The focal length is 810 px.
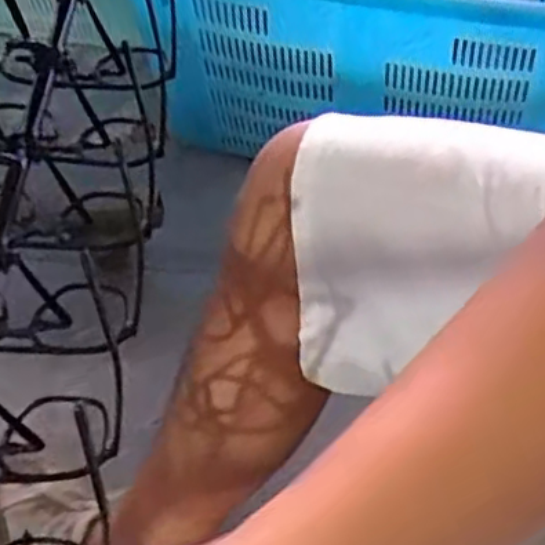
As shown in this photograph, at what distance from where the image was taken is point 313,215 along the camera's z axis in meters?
0.565

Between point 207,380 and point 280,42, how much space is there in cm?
44.4

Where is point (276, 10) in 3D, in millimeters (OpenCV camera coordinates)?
(4, -286, 875)

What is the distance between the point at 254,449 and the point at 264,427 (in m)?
0.025

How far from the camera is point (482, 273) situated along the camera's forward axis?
52.9cm

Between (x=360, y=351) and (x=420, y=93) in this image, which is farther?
(x=420, y=93)

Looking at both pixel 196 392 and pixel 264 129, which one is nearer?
pixel 196 392

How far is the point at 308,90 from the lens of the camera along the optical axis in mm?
980

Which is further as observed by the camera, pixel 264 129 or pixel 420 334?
pixel 264 129

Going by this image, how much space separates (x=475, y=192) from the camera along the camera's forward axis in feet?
1.734

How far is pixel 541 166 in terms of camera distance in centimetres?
52.6

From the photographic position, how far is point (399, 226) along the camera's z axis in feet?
1.773

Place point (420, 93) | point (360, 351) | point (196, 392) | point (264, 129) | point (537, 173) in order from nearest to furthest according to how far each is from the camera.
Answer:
1. point (537, 173)
2. point (360, 351)
3. point (196, 392)
4. point (420, 93)
5. point (264, 129)

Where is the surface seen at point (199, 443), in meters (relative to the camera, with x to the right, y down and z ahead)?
(-0.055, 0.133, 0.665)

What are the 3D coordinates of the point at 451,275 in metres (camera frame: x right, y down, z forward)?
(0.120, 0.002, 0.537)

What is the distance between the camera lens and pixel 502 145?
0.542 metres

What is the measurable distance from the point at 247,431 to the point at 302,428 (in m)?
0.047

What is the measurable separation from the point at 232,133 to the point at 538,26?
0.458 m

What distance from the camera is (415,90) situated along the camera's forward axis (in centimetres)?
92.5

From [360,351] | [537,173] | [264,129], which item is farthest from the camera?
[264,129]

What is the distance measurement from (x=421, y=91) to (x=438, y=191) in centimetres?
42.7

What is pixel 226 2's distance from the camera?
889 millimetres

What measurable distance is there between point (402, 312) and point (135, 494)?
290mm
